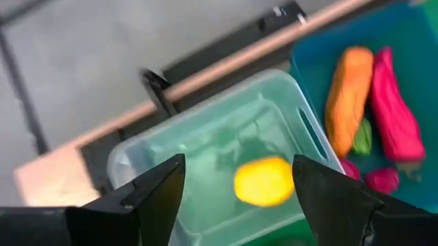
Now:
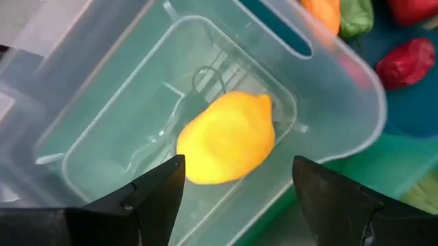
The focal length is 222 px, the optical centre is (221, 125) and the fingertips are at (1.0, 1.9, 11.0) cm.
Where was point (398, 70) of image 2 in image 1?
[376, 183]
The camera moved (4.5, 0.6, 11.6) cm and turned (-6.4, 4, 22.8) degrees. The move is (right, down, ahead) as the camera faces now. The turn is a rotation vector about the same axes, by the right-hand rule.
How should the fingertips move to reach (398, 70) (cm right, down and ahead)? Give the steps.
In image 1: (376, 183)
Lens distortion: small
Without the rotation = (376, 183) rotated by (6.4, -4, -22.8) degrees = (358, 98)
Disparity in x = 358 - 398 = -40 px
Pixels from centre = 358 - 221 = 137 px
Depth = (focal length · move right - pixels from centre · move ahead) / disparity = (222 · 4.5 - 137 · 11.6) / (-40) = (999 - 1589.2) / (-40) = -590.2 / (-40) = 14.8 cm
Right of the camera ≈ 12.0 cm
Down from the camera ≈ -3.7 cm
Offset = (right, down, depth) - fingertips = (12.0, -3.7, 14.8) - (1.0, 1.9, 11.0) = (11.0, -5.6, 3.8) cm
Would closing now pinch that exact spot? no
